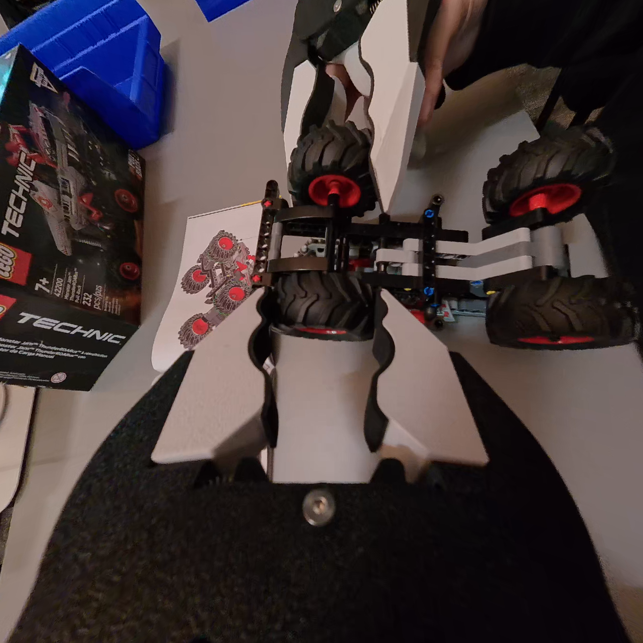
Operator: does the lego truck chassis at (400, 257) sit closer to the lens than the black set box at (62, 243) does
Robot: yes
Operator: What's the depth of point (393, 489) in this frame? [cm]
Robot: The depth is 5.3cm.
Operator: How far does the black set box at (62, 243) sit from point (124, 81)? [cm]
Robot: Approximately 42.8cm.
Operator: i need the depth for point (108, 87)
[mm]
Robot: That's 321mm.
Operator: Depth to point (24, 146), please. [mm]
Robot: About 240mm.
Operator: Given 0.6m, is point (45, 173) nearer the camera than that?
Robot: yes
